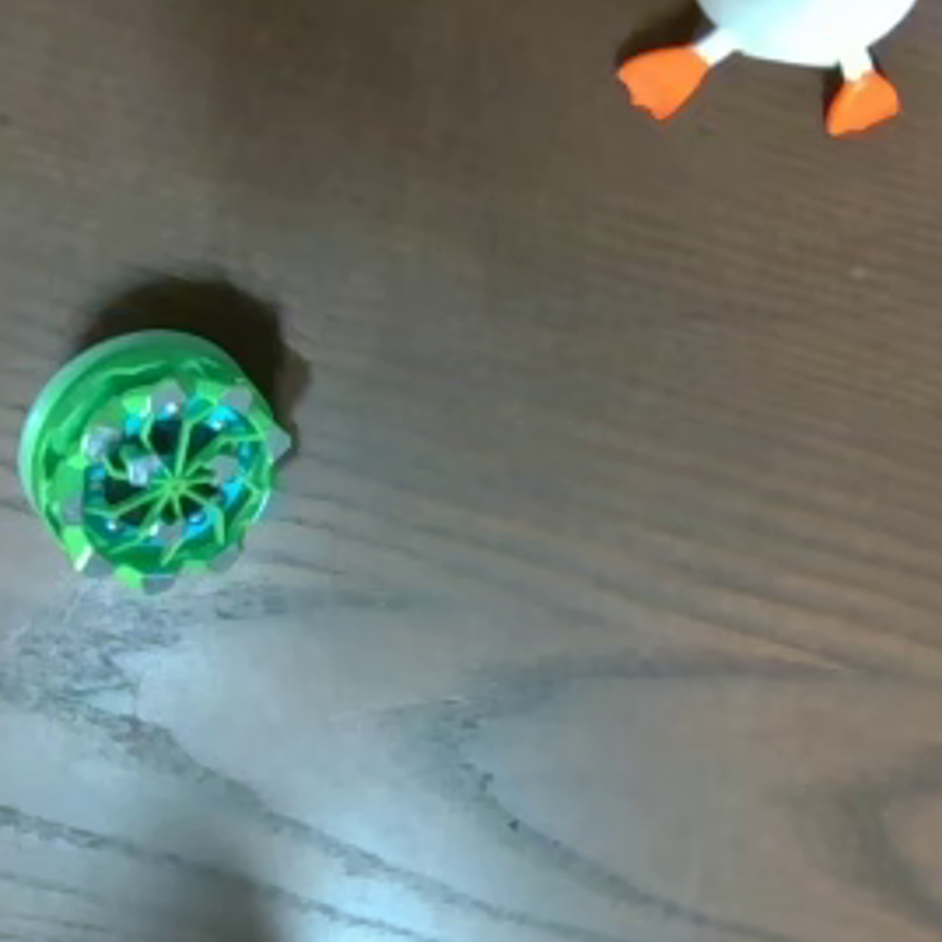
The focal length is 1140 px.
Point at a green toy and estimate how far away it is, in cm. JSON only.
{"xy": [155, 442], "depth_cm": 22.9}
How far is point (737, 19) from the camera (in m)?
0.236
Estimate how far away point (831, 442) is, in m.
0.282
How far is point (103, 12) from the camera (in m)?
0.247
